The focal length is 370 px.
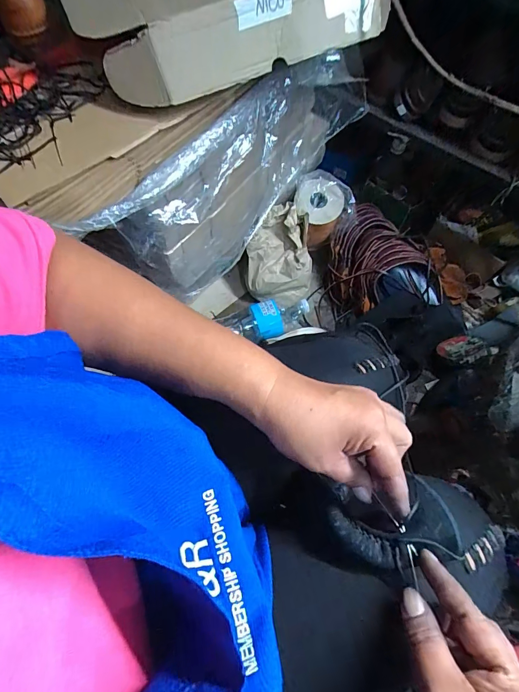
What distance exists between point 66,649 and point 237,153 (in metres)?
0.51

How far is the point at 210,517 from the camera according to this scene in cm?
20.0

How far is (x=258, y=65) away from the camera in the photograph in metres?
0.42

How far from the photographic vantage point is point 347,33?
0.42 meters

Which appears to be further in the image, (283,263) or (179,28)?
(283,263)

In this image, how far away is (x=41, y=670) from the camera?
12.3cm

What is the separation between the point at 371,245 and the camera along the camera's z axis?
2.569ft

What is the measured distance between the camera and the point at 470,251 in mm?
804

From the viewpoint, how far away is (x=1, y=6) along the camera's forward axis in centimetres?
40.4

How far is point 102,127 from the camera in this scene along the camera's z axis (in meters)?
0.42

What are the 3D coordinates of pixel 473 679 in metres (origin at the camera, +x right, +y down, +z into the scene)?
(0.119, 0.185, 0.205)

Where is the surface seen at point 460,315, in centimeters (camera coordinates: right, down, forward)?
(43.5, -6.7, 79.7)

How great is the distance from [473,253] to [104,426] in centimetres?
86.2

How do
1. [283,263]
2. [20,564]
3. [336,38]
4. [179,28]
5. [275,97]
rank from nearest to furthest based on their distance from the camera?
1. [20,564]
2. [179,28]
3. [336,38]
4. [275,97]
5. [283,263]

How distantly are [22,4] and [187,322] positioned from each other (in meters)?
0.43

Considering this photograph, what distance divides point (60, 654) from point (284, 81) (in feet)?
1.95

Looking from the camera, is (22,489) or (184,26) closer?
(22,489)

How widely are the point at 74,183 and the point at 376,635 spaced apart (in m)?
0.49

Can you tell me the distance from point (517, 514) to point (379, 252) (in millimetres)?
522

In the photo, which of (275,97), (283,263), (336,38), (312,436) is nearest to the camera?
(312,436)

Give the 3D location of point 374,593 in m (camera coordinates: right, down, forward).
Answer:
(0.084, 0.180, 0.268)

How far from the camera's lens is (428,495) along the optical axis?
313 millimetres

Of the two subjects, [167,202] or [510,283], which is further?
[510,283]
